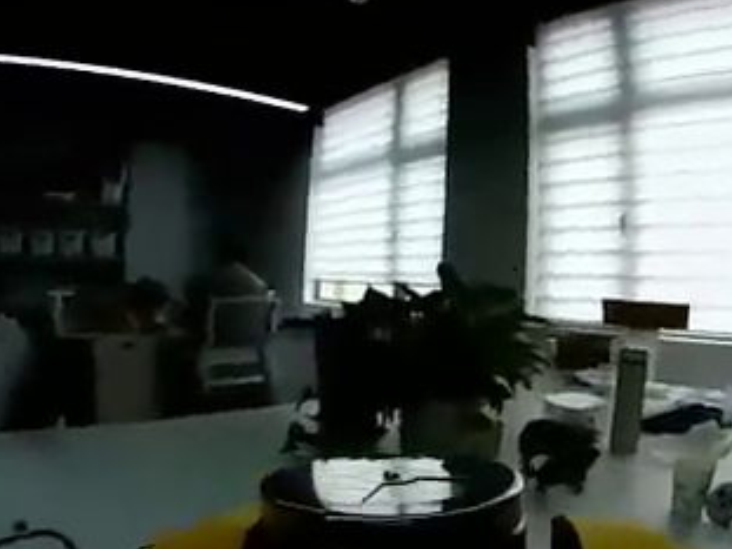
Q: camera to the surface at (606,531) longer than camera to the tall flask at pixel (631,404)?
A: No.
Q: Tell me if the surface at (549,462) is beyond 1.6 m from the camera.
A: No.
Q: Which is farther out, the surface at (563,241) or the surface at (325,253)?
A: surface at (325,253)
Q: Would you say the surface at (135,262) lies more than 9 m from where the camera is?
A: No.
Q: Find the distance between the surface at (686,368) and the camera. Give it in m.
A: 1.84
